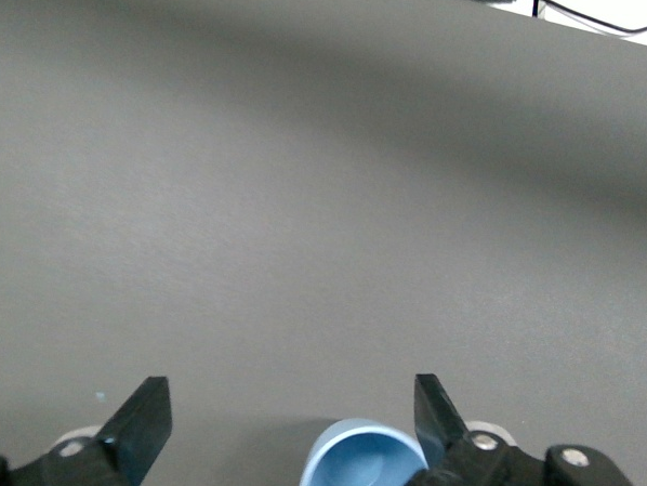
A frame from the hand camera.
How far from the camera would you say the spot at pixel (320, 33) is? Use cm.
Estimated at 42 cm.

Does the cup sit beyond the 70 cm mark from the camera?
No.

